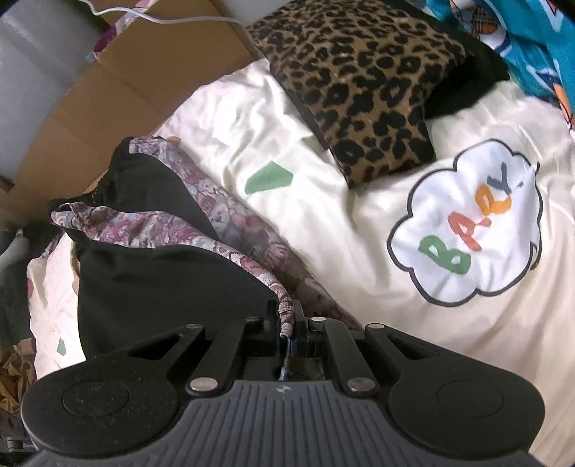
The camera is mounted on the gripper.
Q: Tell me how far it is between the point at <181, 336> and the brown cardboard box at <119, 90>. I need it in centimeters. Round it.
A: 56
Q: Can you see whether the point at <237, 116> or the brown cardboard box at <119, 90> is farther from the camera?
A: brown cardboard box at <119, 90>
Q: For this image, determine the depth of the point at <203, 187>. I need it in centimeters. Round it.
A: 31
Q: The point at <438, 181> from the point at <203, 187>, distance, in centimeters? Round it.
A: 26
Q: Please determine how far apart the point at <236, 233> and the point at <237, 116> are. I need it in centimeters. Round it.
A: 19
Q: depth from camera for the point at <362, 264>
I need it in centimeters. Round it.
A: 21
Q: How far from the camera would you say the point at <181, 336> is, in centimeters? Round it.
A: 8
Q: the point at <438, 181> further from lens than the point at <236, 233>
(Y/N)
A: N
